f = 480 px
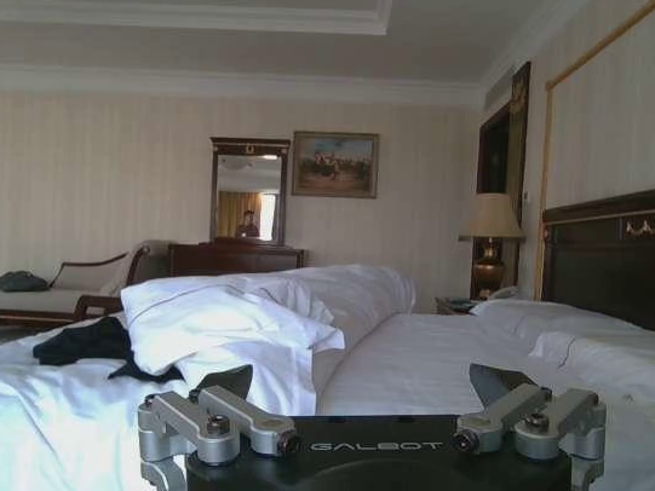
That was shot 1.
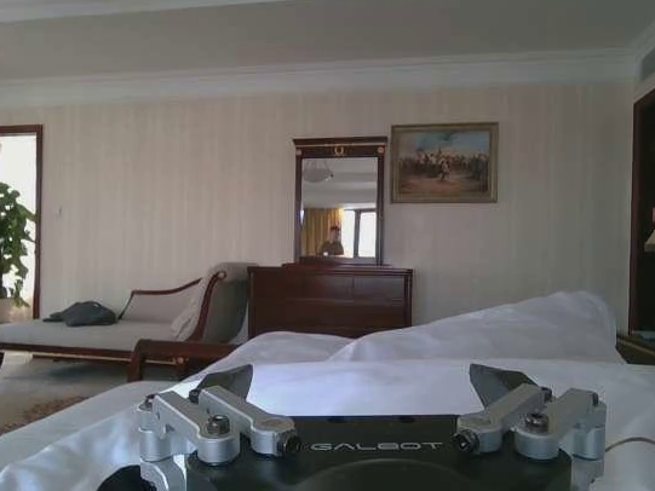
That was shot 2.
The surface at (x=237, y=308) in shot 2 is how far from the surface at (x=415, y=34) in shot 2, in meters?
Approximately 2.29 m.

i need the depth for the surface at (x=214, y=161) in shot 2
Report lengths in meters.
Approximately 3.96 m.

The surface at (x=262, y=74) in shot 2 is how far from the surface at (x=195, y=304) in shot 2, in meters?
Approximately 1.94 m.

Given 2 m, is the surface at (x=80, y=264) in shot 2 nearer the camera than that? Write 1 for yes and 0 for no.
0

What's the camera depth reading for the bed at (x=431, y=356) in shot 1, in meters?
Approximately 1.56 m.

